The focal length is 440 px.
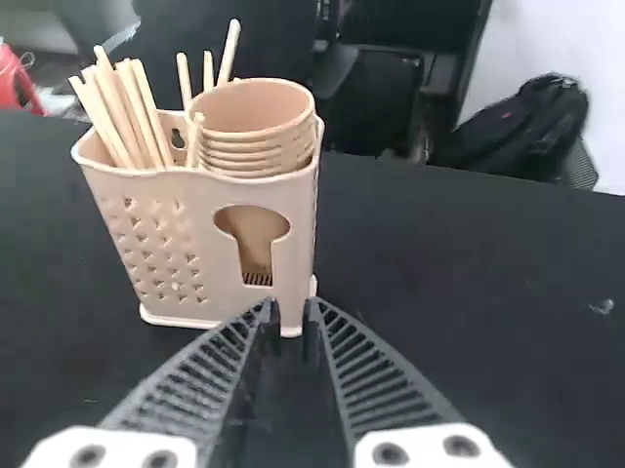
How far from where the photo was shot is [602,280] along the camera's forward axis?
36.3cm

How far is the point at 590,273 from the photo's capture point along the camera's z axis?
368 mm

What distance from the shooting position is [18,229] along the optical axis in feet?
1.401

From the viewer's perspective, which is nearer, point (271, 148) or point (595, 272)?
point (271, 148)

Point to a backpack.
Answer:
(527, 127)

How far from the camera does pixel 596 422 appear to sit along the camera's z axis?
28.5 cm

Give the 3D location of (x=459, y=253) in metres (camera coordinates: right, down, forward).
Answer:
(0.132, 0.022, 0.385)

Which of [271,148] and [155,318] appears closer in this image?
[271,148]

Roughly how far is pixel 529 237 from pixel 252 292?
0.253 meters

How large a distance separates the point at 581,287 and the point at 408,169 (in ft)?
0.627

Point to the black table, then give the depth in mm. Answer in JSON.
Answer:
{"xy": [469, 263], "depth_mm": 377}

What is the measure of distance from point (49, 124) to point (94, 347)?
0.355m

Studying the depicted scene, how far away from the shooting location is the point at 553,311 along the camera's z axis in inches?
13.53

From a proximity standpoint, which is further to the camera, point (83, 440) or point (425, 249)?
point (425, 249)

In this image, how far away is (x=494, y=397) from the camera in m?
0.298

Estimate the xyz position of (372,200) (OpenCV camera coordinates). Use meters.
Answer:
(0.064, -0.027, 0.434)

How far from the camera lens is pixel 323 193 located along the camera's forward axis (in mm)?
442

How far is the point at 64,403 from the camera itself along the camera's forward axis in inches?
11.86

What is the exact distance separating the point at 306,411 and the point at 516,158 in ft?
3.282
